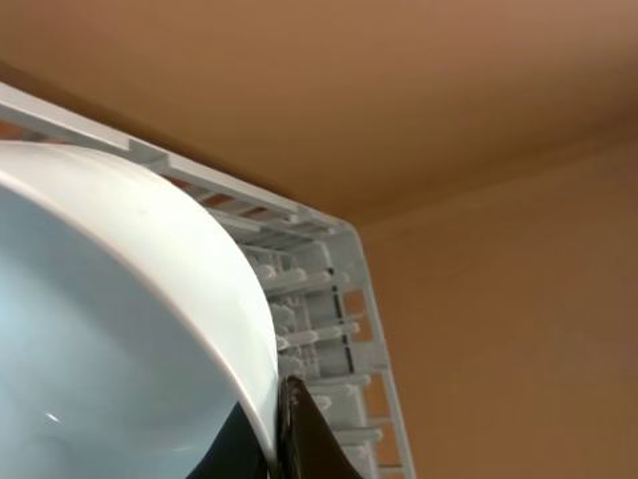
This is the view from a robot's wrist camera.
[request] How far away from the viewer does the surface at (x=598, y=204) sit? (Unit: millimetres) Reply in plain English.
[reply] About 585 millimetres.
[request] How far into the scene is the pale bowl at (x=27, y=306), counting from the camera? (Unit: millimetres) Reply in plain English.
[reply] Its depth is about 123 millimetres.
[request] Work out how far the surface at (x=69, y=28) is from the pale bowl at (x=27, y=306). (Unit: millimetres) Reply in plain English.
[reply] It comes to 161 millimetres.
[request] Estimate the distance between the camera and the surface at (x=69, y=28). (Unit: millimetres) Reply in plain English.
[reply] The depth is 210 millimetres.
